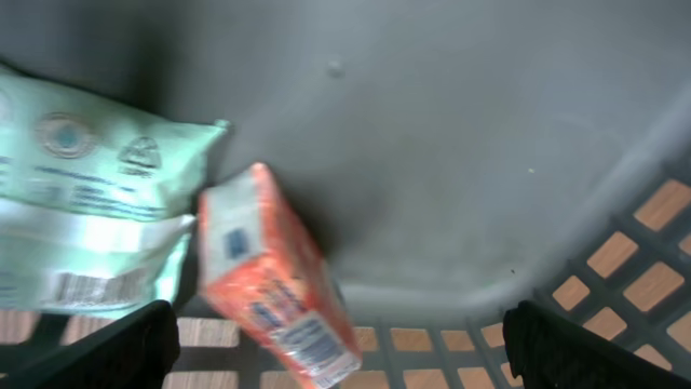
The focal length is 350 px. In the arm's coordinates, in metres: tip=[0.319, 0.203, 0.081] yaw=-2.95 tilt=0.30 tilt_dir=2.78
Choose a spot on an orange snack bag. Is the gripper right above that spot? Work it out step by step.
Orange snack bag: at (265, 273)
Where the gripper would land: (305, 190)
Offset right in the picture ≈ -0.019 m
Offset up in the picture ≈ 0.009 m, after correcting for the viewing angle (in raw pixels, the point is below the landing spot)
Picture right, in the arm's axes = (cos(yaw), sin(yaw)) = (cos(-2.95), sin(-2.95)) = (-0.982, -0.190)
Picture up, in the arm's axes = (-sin(yaw), cos(yaw)) = (0.190, -0.982)
Move = offset right · picture right + offset up · picture up = -0.019 · (-0.982, -0.190) + 0.009 · (0.190, -0.982) = (0.020, -0.005) m
New position = tip + move = (0.319, 0.203) + (0.020, -0.005) = (0.339, 0.198) m
Length of the move = √(0.020² + (-0.005)²) = 0.021 m
Lined up (within 0.02 m)? 0.021 ≥ 0.02, so no
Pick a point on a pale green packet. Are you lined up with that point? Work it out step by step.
Pale green packet: at (99, 160)
Where the gripper would land: (305, 190)
Offset right in the picture ≈ -0.058 m
Offset up in the picture ≈ 0.036 m
Picture right, in the arm's axes = (cos(yaw), sin(yaw)) = (cos(-2.95), sin(-2.95)) = (-0.982, -0.190)
Picture up, in the arm's axes = (-sin(yaw), cos(yaw)) = (0.190, -0.982)
Move = offset right · picture right + offset up · picture up = -0.058 · (-0.982, -0.190) + 0.036 · (0.190, -0.982) = (0.064, -0.024) m
New position = tip + move = (0.319, 0.203) + (0.064, -0.024) = (0.383, 0.179) m
Length of the move = √(0.064² + (-0.024)²) = 0.068 m
Lined up (within 0.02 m)? 0.068 ≥ 0.02, so no
